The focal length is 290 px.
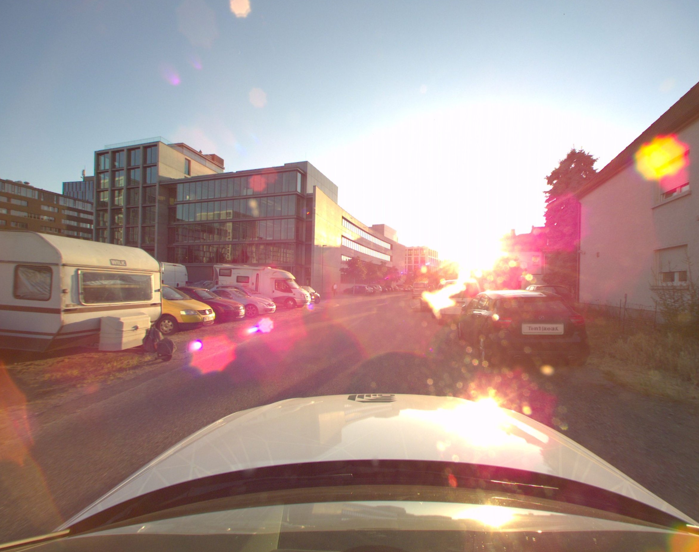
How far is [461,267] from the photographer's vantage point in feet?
161

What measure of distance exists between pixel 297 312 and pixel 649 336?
50.4 ft

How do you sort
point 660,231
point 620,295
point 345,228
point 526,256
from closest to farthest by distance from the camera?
point 660,231 → point 620,295 → point 526,256 → point 345,228

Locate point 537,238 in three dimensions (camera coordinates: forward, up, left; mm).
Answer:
(34763, 4657, -23594)

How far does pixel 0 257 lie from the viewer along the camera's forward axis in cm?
541

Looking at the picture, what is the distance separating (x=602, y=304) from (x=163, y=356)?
15991mm

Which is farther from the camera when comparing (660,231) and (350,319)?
(350,319)

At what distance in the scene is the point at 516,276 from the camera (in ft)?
96.5

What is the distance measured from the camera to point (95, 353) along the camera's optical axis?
19.1ft

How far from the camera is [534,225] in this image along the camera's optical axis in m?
36.6

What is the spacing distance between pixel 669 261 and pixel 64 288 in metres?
15.1

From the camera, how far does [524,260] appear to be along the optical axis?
3310 cm

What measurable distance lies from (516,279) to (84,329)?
32.7m

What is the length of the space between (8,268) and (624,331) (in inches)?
552

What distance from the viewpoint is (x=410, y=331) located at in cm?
980

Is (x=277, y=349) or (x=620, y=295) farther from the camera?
(x=620, y=295)

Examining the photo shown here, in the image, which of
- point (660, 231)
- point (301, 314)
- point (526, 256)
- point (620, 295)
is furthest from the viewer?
point (526, 256)

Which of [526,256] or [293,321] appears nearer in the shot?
[293,321]

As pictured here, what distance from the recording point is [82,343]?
18.6ft

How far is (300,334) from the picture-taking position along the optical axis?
9.41 m

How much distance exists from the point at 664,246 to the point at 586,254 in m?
5.46

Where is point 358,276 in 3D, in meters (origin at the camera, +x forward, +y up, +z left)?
(41.43, -0.03, -1.40)

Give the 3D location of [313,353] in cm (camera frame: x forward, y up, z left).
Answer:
(676, -178, 82)
